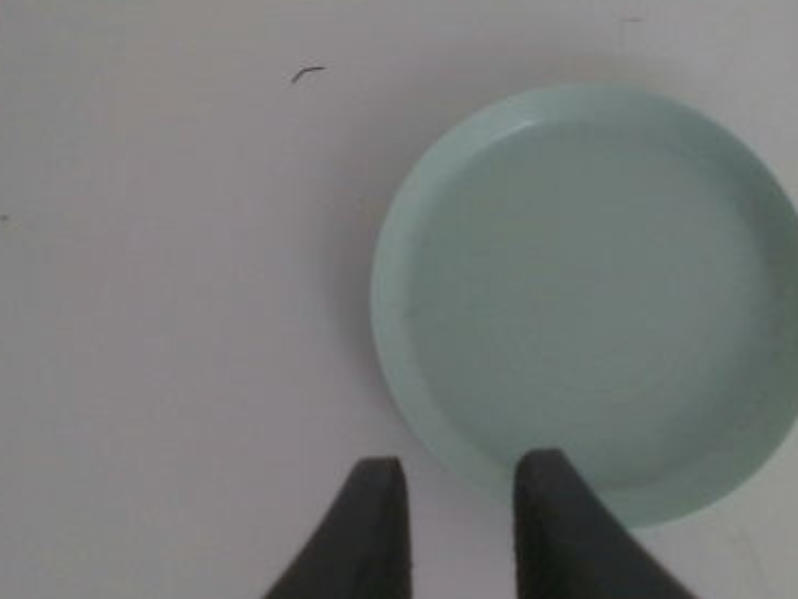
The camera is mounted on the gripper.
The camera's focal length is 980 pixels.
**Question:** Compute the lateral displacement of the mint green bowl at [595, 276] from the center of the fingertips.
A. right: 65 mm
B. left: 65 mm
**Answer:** A.

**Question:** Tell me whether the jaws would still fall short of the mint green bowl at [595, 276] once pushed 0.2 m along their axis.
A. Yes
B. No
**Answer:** A.

